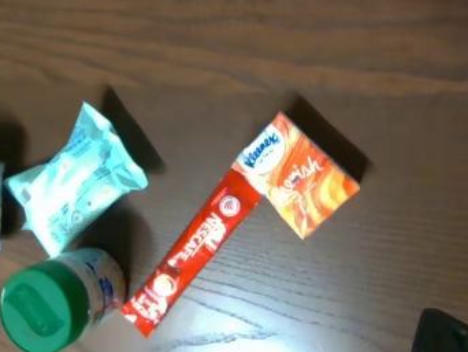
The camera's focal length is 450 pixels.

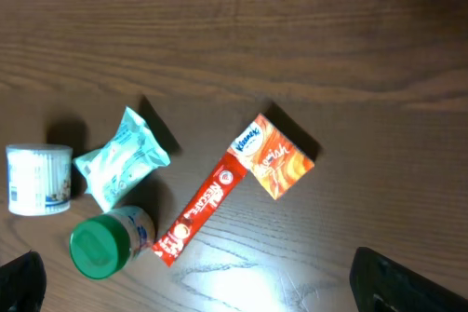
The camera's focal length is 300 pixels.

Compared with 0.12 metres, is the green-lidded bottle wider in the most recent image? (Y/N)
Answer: N
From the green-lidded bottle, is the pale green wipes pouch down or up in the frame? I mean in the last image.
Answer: up
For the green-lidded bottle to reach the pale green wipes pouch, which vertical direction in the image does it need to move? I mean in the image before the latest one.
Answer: up
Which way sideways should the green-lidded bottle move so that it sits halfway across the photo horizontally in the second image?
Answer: right
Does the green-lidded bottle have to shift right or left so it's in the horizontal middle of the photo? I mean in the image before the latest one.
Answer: right
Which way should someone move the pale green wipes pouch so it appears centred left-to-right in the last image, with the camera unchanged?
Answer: right
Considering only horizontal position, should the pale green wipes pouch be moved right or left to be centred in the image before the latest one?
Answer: right
